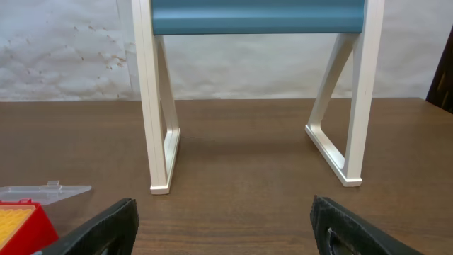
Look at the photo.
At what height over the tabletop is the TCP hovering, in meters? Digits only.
0.178
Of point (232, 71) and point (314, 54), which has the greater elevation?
point (314, 54)
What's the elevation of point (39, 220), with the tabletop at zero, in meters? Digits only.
0.048
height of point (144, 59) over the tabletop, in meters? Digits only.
0.184
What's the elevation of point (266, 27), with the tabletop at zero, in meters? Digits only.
0.216
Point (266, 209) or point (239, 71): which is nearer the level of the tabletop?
point (266, 209)
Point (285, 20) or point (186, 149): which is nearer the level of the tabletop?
point (186, 149)
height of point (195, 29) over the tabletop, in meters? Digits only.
0.215
